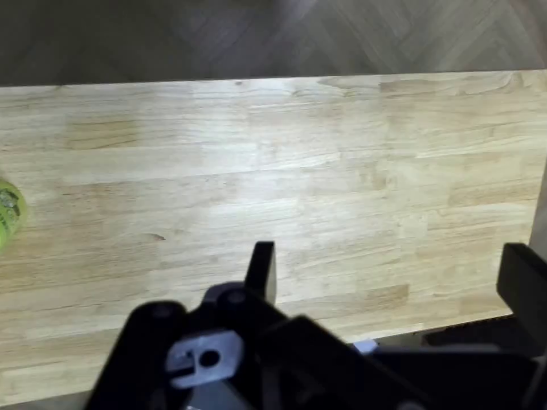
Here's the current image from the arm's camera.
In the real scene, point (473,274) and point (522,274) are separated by 759mm, point to point.
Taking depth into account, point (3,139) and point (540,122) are 845mm apart.
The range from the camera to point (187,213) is 670mm.
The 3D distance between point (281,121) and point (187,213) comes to 205mm.
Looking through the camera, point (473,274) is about 815mm away.
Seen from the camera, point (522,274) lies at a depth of 136mm.
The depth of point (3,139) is 590mm.
